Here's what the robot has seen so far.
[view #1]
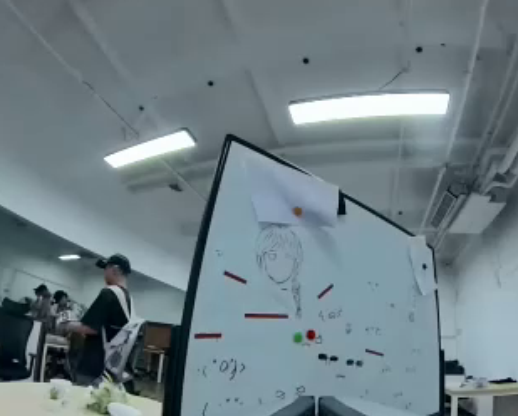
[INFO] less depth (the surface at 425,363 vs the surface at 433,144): The surface at 425,363.
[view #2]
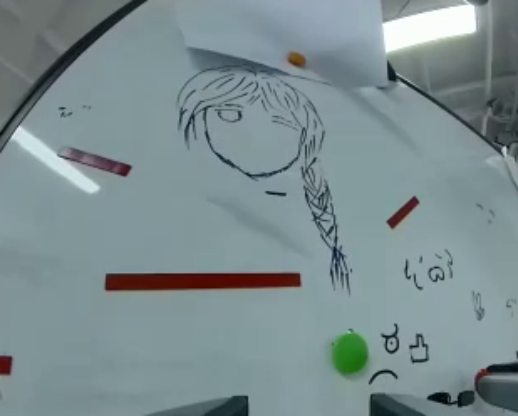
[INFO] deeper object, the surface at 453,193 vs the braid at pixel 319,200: The surface at 453,193.
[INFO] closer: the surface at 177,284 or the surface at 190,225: The surface at 177,284.
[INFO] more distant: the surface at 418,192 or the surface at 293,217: The surface at 418,192.
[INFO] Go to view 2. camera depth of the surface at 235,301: 0.16 metres.
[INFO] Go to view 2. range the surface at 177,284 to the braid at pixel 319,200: 0.14 metres.
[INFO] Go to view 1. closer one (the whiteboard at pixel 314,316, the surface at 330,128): The whiteboard at pixel 314,316.
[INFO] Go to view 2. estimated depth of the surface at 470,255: 0.26 metres.
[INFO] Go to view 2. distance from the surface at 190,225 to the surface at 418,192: 0.27 metres.
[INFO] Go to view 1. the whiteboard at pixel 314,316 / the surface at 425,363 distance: 0.68 metres.
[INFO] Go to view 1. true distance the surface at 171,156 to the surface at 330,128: 2.34 metres.
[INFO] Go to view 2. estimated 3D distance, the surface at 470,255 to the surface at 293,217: 0.26 metres.
